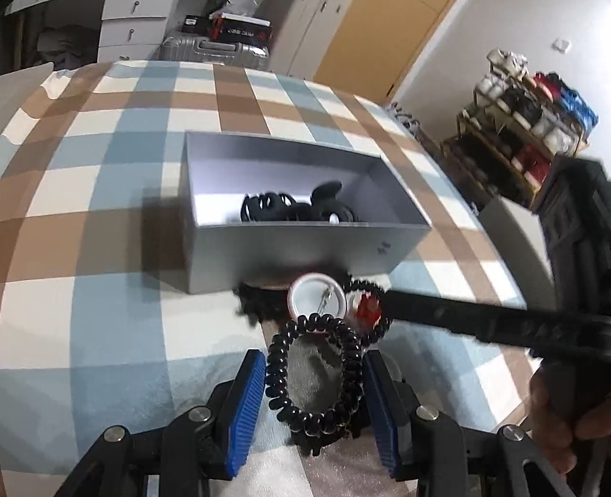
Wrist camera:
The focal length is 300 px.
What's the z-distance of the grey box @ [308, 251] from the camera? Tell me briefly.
Close to 190 millimetres.
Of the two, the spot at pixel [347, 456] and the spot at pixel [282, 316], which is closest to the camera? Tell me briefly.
The spot at pixel [347, 456], I think.
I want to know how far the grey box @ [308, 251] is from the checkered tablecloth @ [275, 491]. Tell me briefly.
Around 148 millimetres.
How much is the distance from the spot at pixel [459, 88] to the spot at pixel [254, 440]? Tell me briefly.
Somewhere around 2268 millimetres.
